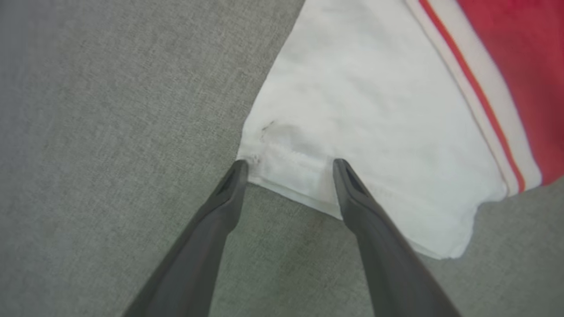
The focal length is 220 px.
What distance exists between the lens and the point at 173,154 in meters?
0.111

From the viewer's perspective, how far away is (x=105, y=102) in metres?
0.112

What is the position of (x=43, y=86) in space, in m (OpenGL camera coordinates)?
(-0.135, 0.037, -0.115)

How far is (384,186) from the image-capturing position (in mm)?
109

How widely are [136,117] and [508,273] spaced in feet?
0.756

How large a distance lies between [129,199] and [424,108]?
161 millimetres

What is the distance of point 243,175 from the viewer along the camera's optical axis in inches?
3.82

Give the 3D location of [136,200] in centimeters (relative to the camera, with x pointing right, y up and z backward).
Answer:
(-7.7, -2.7, -11.3)

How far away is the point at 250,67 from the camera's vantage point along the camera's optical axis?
0.107 metres

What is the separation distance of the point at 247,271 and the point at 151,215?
5.9 centimetres

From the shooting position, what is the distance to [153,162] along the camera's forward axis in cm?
11.2

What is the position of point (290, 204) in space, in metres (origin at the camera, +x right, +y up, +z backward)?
(0.005, -0.028, -0.111)

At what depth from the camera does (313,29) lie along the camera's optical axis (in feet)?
0.336

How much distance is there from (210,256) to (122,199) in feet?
0.264

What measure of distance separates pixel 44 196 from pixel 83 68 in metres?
0.077

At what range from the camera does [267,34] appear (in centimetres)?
10.6

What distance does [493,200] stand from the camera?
111mm

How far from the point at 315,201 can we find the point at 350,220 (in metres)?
0.028
